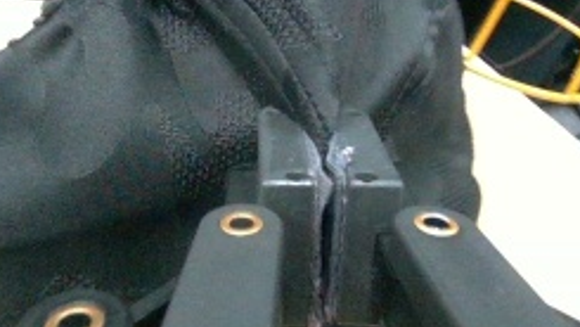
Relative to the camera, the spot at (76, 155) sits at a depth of 0.094m.
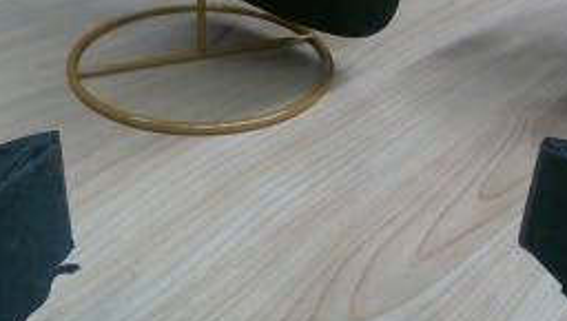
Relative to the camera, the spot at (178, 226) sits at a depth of 0.187m.
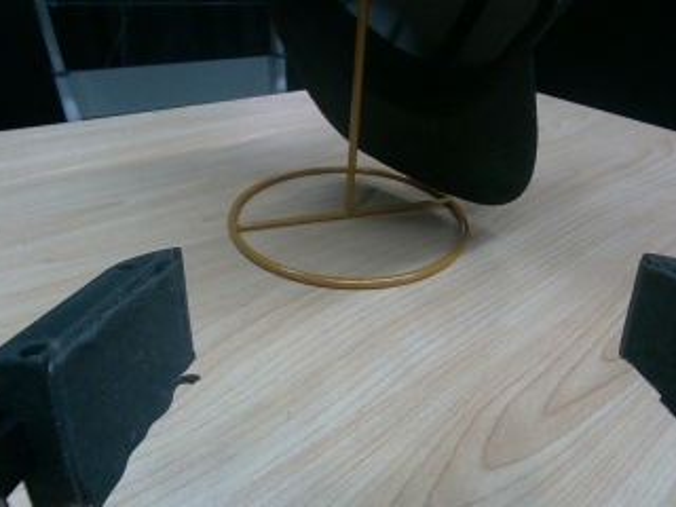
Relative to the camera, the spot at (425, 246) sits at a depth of 0.287m.
